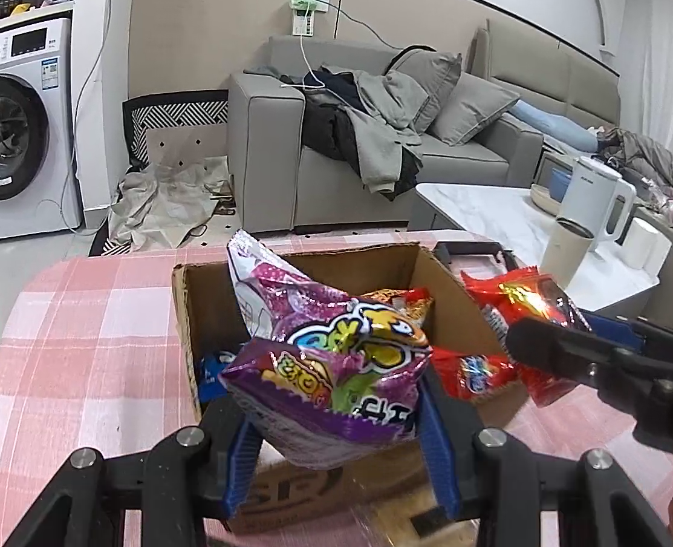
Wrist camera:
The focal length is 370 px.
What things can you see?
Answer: There are snack packets, a cardboard box, a grey sofa with cushions, a washing machine, a white table and a white kettle, along with black gripper fingers.
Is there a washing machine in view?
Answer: Yes, a white washing machine is at the left.
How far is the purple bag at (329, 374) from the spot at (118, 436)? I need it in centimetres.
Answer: 32.4 cm.
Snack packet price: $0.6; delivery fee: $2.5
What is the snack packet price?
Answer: $0.6
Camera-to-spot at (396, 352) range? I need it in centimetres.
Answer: 10.0 cm.
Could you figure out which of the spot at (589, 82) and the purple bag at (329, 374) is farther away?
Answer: The spot at (589, 82).
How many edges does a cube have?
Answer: 12 edges
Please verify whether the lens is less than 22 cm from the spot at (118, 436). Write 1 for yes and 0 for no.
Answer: 0
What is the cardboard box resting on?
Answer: It is on a surface covered with a pink and white checked cloth.
